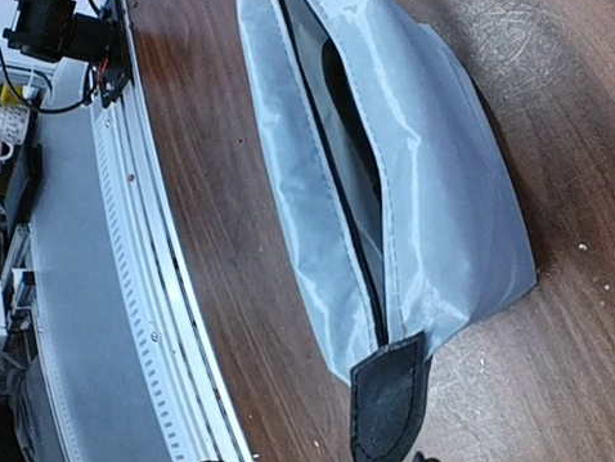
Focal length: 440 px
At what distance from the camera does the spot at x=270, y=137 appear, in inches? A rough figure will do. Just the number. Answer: 7
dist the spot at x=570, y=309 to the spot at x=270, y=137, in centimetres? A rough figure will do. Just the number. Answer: 15
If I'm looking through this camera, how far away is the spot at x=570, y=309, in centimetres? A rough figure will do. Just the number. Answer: 17
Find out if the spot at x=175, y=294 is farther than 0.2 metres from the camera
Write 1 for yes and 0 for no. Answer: 1
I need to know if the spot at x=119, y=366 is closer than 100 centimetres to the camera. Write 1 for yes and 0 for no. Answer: 1
